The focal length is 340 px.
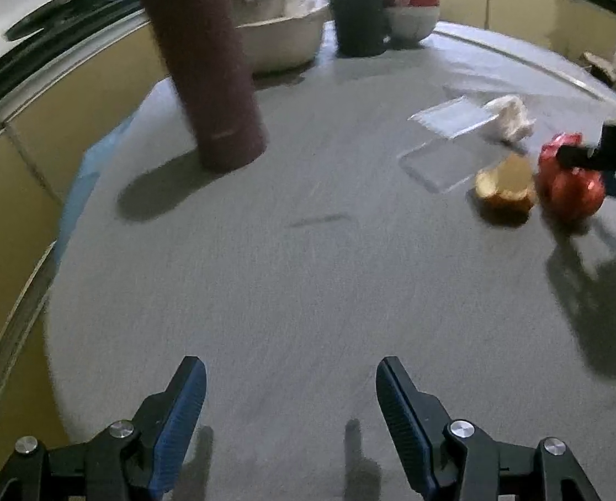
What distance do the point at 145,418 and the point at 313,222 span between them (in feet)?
0.57

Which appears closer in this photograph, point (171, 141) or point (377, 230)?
point (377, 230)

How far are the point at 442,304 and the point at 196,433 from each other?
152mm

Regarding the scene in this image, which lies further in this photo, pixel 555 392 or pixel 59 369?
pixel 59 369

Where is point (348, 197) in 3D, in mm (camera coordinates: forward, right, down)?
(243, 29, -38)

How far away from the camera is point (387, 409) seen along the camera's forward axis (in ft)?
0.33

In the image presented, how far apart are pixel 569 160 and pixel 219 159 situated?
0.925 feet

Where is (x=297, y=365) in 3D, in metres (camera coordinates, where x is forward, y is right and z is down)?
(0.170, -0.005, 0.060)

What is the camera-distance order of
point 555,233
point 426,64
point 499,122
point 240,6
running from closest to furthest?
point 555,233 < point 499,122 < point 240,6 < point 426,64

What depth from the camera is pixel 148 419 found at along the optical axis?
0.08m

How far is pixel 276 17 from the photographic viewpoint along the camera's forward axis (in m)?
0.34

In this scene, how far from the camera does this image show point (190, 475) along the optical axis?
0.13m

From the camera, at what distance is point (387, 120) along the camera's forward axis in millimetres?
307

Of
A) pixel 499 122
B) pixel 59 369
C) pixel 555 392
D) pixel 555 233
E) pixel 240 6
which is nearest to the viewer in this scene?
pixel 555 392

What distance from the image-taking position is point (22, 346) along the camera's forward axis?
337mm

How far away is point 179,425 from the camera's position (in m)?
0.08

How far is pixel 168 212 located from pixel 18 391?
38.0cm

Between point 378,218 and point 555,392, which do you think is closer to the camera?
point 555,392

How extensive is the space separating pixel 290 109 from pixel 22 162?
0.36 metres

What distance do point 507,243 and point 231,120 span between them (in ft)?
0.74

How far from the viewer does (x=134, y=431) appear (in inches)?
2.68

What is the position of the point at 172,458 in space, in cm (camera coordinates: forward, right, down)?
(7.1, -3.5, 5.4)

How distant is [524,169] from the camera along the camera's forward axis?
0.21 m
